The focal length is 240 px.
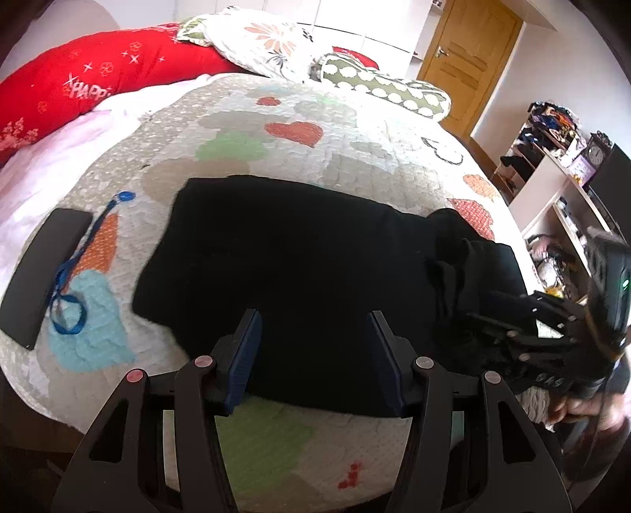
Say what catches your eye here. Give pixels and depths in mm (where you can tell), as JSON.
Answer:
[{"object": "black phone", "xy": [43, 272]}, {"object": "quilted bed", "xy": [300, 103], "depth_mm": 405}, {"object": "blue lanyard", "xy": [62, 277]}, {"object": "wooden door", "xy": [469, 55]}]

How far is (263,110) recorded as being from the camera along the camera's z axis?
1.211ft

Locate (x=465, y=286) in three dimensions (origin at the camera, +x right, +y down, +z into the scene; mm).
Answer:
(132, 24, 179)

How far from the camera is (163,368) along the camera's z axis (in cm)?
12.5

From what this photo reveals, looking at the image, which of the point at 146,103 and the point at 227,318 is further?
the point at 146,103

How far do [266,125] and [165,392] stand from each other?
1.229 feet

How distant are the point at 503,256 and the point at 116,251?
0.408 m

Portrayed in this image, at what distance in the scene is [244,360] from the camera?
8.5 centimetres

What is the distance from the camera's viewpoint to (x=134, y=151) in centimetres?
24.8

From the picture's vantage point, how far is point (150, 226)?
0.614 ft

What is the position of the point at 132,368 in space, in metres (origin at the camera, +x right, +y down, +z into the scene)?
(-0.120, 0.073, 0.117)

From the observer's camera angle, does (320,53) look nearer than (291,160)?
No

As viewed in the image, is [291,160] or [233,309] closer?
[233,309]

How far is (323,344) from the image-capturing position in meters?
0.144

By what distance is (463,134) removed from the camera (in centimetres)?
239.8

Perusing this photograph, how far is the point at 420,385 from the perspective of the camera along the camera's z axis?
6.7cm

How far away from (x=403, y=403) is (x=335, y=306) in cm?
9.9

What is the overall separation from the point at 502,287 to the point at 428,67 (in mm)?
2888
